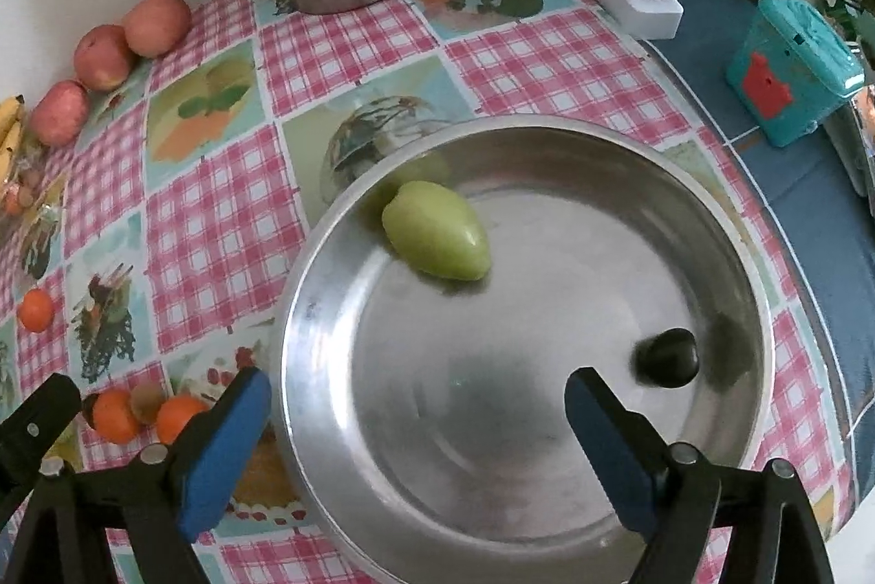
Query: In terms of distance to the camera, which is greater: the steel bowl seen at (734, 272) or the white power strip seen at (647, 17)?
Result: the white power strip
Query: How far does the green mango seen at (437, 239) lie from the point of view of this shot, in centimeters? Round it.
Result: 17 centimeters
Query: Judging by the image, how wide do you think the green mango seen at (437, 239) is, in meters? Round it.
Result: 0.05 meters
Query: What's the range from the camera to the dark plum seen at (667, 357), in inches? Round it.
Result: 6 inches
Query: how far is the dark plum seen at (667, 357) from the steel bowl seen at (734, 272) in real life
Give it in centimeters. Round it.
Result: 5 centimeters
